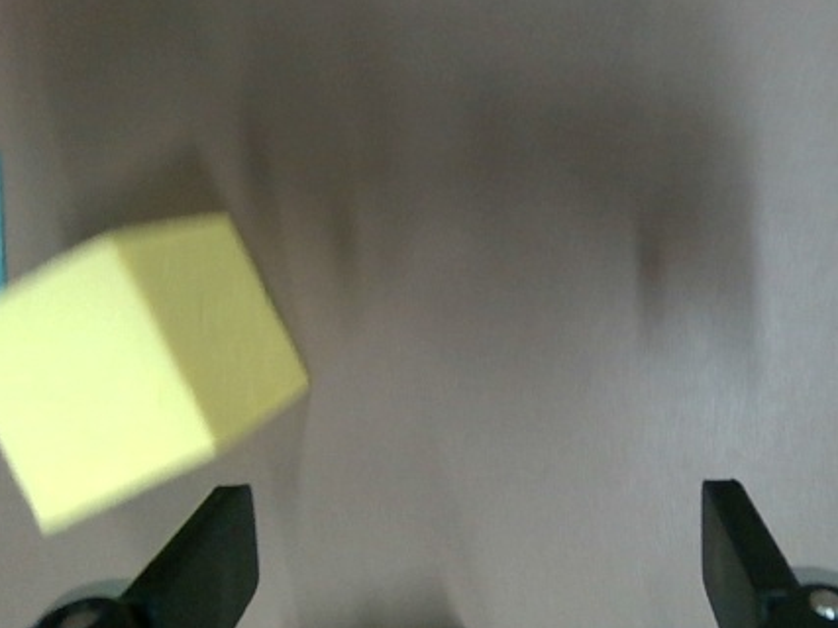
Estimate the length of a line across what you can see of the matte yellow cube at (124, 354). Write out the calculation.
Physical size: about 6.5 cm
Opposite edges: (73, 251), (183, 470)
Size in the image = sqrt((183 - 73)^2 + (470 - 251)^2) = 245 px
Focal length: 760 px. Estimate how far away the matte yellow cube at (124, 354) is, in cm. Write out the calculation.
Depth = focal length * physical size / size in the image = 760 * 6.5 / 245 = 20.2 cm
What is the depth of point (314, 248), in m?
0.246
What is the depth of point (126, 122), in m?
0.251
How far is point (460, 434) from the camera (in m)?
0.244
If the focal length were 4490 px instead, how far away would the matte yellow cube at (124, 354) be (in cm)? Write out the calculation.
Depth = focal length * physical size / size in the image = 4490 * 6.5 / 245 = 119.1 cm
